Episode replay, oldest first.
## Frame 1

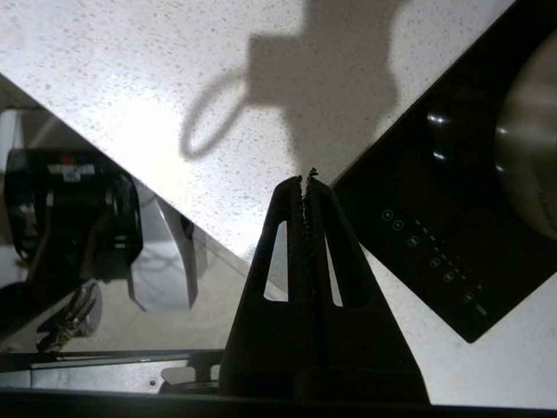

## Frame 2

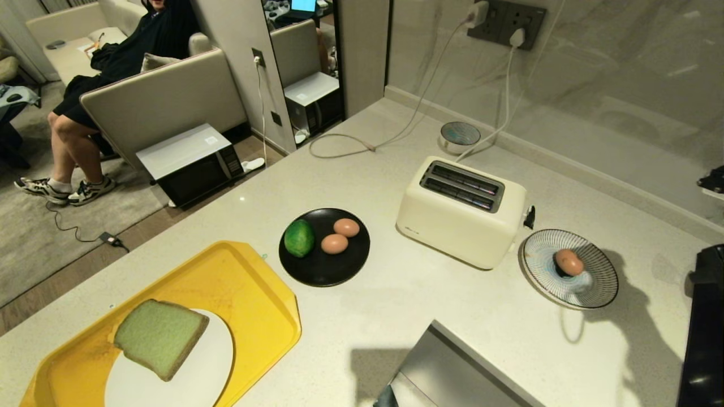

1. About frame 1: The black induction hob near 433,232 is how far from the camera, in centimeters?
43.0
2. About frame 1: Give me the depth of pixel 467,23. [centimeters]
36.8
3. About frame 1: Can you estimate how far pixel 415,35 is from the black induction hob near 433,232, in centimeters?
21.0
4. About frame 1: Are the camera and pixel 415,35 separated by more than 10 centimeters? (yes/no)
Yes.
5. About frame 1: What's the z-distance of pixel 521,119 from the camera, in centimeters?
33.9
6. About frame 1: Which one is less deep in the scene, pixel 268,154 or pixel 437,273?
pixel 268,154
